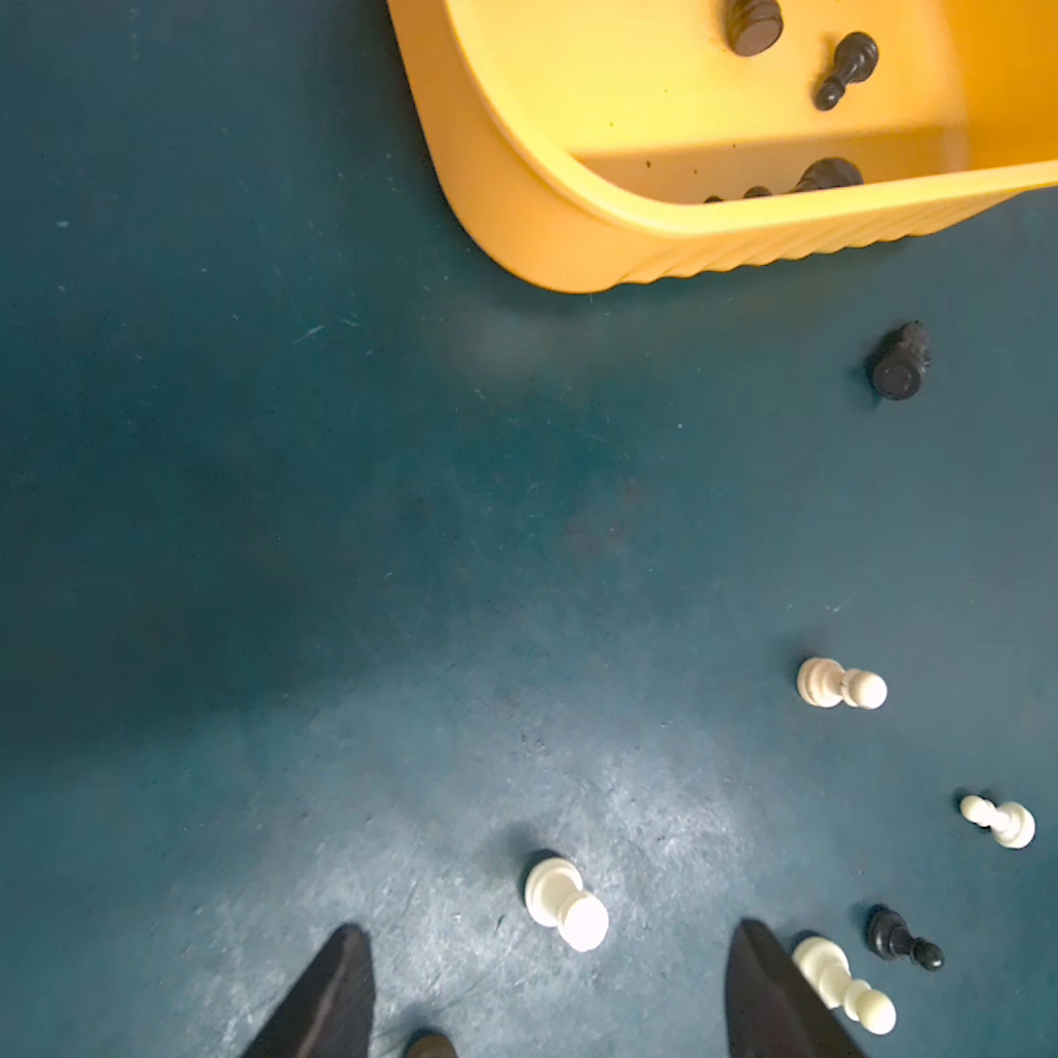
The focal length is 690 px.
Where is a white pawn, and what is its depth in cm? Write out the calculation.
Pixel: (567, 905)
Endpoints: (534, 866), (594, 948)
Size in the image = √((594 − 534)² + (948 − 866)²) = 102 px
Actual size ≈ 2.7 cm
Distance = focal length × actual size ÷ size in the image = 690 × 2.7 ÷ 102 = 18.3 cm
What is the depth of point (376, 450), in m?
0.189
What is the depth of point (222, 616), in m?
0.173
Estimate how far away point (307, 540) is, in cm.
18.1
